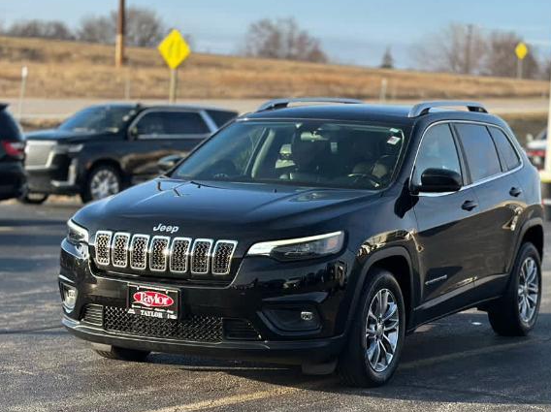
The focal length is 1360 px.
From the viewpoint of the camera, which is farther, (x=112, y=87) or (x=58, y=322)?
(x=112, y=87)

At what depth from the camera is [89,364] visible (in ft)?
28.8

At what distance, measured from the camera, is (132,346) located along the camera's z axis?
25.9ft

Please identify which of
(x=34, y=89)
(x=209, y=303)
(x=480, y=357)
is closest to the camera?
(x=209, y=303)

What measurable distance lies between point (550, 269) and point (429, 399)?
7726 millimetres

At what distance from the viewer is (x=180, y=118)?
2389cm

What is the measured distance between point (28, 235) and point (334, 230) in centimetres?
1064

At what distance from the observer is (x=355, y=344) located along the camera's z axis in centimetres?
791

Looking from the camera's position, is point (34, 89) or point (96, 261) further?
point (34, 89)

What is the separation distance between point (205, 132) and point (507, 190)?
14.2 m

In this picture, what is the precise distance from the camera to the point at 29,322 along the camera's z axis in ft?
34.7

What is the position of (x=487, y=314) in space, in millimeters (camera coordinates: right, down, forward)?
(1773, 908, 11304)

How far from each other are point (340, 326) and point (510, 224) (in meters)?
2.81

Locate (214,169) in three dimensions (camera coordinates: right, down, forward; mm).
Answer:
(-408, -248, 9174)

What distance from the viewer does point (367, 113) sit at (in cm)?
939

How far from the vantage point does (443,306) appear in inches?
361

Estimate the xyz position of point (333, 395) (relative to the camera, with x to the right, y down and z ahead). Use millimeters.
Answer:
(342, 1123, 8032)

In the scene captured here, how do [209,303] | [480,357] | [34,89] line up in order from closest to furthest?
[209,303]
[480,357]
[34,89]

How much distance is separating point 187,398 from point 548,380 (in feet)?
8.05

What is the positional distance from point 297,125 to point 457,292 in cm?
160

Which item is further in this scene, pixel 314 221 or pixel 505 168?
pixel 505 168

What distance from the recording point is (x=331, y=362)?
7968 mm

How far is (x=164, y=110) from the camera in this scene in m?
23.8
